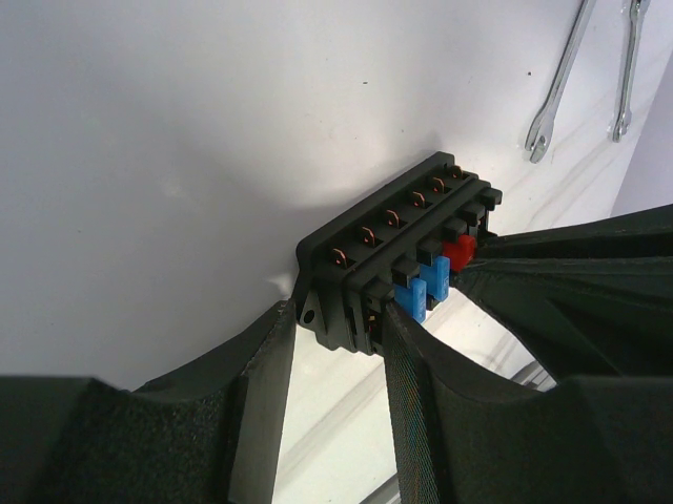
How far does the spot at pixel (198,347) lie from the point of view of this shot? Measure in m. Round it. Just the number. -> 0.13
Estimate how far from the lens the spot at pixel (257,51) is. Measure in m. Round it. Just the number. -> 0.11
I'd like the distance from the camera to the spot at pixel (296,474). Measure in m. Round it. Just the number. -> 0.20
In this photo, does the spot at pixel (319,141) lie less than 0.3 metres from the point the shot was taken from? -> Yes
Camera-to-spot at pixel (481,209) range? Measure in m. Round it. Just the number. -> 0.17
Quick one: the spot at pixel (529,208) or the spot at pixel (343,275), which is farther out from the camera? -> spot at pixel (529,208)
